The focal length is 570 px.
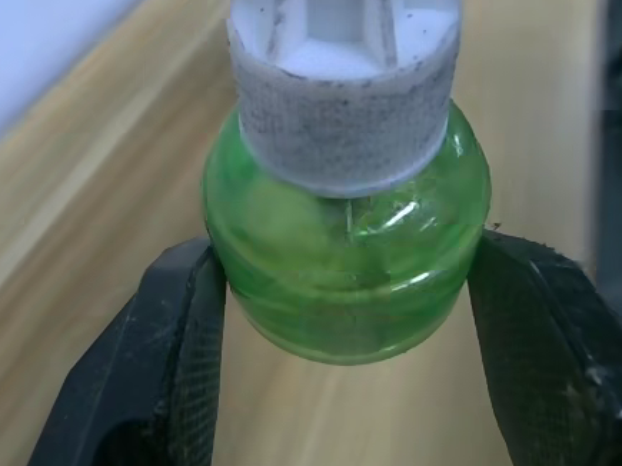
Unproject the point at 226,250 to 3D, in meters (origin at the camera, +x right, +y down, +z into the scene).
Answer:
(-0.013, 0.003, 0.084)

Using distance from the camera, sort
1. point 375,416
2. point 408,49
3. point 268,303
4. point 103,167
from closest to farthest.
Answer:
point 408,49, point 268,303, point 375,416, point 103,167

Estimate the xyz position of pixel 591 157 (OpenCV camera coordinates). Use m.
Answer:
(0.160, -0.043, 0.323)

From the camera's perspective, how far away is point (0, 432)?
0.196 metres

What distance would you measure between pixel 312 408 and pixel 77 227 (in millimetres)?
130

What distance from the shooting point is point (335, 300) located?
0.256 feet

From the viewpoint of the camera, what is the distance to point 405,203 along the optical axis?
7.3 centimetres

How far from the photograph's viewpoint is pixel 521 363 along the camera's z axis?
0.246 feet

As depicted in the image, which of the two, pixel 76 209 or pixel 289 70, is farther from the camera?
pixel 76 209

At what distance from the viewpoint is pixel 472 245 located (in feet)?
0.272

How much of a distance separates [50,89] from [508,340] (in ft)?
0.984

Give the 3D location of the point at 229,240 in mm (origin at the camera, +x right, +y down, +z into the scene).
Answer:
(-12, 1, 82)

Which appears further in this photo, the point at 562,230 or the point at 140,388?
the point at 562,230

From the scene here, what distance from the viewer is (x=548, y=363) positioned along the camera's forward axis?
2.64 inches

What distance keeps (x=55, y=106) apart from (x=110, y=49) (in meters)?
0.057

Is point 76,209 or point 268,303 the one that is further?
point 76,209

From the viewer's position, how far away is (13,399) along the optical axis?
20.3cm

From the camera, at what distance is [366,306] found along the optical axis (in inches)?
3.12

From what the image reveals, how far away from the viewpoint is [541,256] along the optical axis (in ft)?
0.253

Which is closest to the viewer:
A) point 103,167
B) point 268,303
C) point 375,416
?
point 268,303

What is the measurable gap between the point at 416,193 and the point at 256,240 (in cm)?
2.3

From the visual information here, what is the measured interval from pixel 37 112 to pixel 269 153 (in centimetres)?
27.1

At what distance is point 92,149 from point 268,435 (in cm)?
16.7
